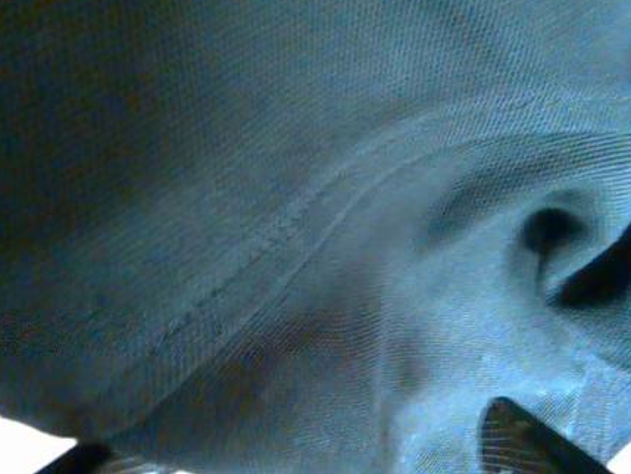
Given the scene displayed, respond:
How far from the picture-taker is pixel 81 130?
7.3cm

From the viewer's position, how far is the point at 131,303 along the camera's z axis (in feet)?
0.273

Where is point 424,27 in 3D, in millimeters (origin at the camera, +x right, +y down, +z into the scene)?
(19, -37, 85)

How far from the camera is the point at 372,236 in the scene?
10.4 cm

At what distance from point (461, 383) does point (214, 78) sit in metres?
0.105

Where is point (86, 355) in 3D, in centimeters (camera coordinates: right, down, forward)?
(-3.9, 2.0, 8.3)

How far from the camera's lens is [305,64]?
8.0cm

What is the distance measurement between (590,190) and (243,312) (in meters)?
0.088

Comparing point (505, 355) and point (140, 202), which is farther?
point (505, 355)

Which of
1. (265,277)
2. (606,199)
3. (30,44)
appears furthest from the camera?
(606,199)

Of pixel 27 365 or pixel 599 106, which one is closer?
pixel 27 365

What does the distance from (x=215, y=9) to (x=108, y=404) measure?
0.069 m

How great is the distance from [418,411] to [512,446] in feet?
0.182

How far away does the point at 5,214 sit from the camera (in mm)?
75

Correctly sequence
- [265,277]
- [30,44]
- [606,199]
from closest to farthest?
[30,44] < [265,277] < [606,199]

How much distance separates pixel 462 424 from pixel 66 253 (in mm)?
119

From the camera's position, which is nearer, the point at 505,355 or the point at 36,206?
the point at 36,206

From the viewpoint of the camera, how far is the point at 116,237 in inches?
3.14

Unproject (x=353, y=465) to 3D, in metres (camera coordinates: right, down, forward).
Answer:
(0.010, 0.061, 0.126)

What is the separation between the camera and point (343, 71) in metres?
0.083

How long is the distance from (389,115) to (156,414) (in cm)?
6.9

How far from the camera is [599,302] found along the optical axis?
13.1cm

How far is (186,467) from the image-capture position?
9.7cm
